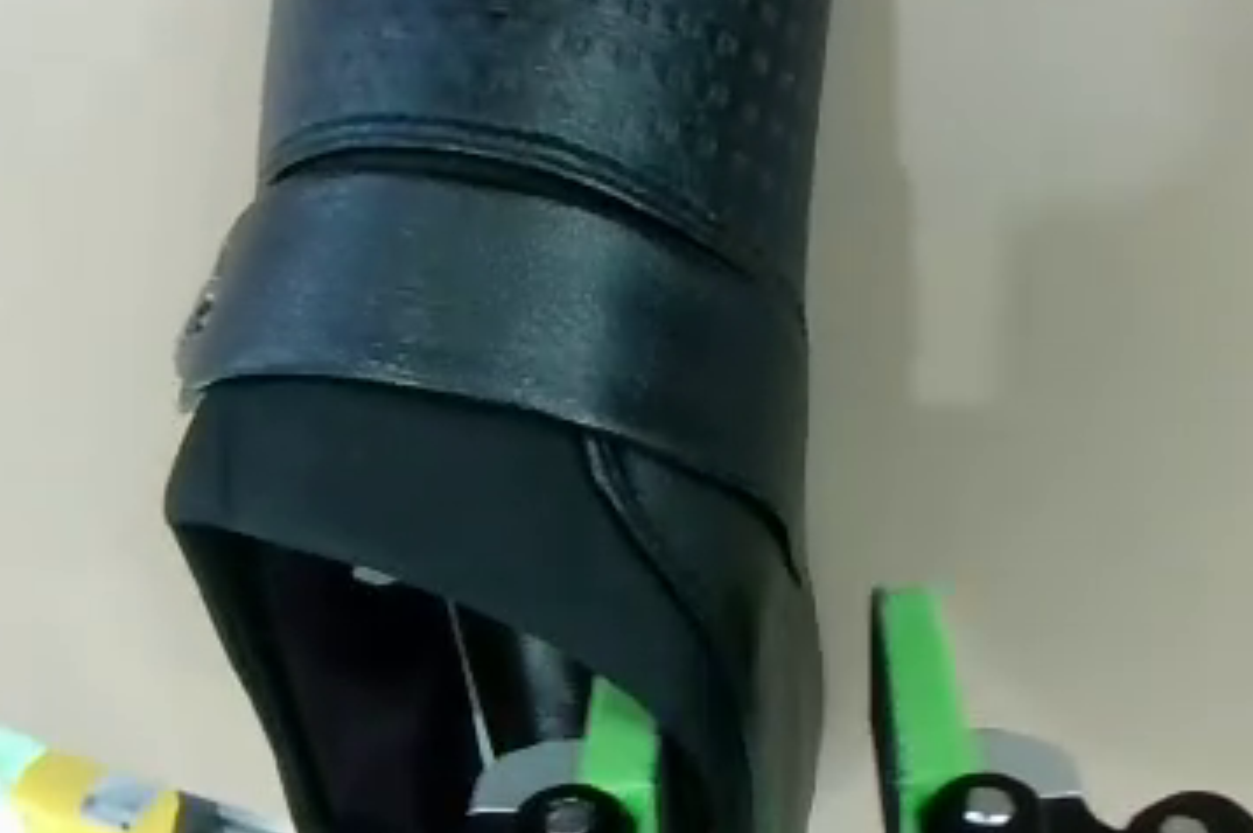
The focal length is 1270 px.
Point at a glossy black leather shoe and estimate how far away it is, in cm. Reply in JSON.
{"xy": [498, 337], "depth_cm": 11.9}
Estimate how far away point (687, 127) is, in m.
0.14
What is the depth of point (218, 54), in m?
0.22
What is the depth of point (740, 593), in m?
0.12
